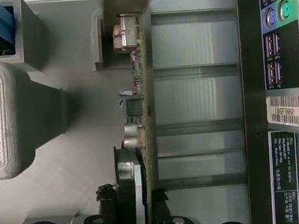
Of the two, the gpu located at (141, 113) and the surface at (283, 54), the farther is the surface at (283, 54).
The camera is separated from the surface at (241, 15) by 20.5 cm.
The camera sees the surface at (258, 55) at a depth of 20.8 cm.
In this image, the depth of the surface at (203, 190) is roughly 22.5 cm.
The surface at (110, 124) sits 21.0 cm from the camera.
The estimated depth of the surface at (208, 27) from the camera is 22.0 cm.
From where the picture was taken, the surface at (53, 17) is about 20.3 cm away.
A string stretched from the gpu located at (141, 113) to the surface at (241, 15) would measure 11.2 cm.
